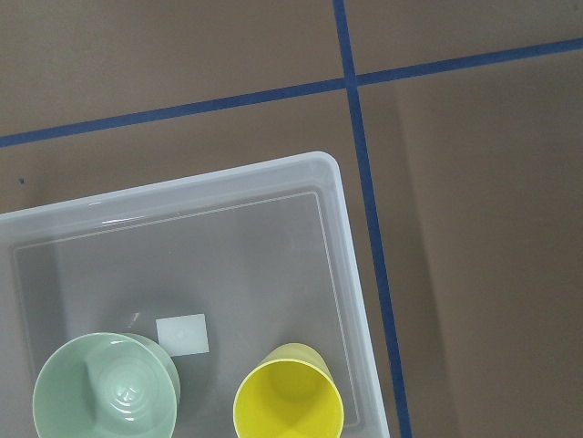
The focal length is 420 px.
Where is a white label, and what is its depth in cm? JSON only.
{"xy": [182, 332], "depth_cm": 38.8}
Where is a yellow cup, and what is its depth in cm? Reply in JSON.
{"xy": [288, 397], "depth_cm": 37.0}
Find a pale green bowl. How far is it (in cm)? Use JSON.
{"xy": [105, 397], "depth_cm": 38.7}
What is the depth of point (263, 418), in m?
0.333
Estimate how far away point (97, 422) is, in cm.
37.7
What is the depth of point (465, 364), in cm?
37.2
